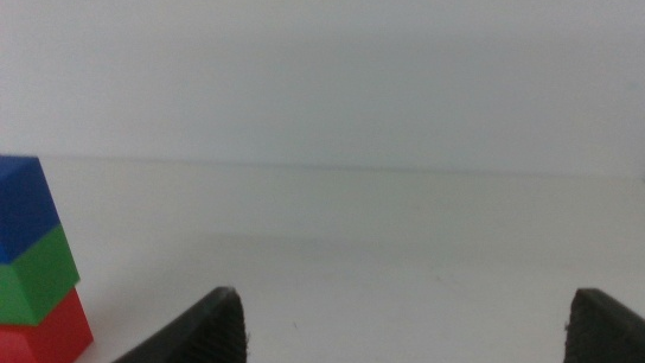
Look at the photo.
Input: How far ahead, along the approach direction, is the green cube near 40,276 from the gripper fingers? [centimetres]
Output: approximately 21.3 centimetres
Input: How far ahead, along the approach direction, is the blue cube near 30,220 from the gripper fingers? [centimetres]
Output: approximately 21.8 centimetres
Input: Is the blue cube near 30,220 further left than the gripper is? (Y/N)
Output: Y
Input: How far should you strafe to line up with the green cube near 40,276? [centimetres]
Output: 23.3 centimetres left
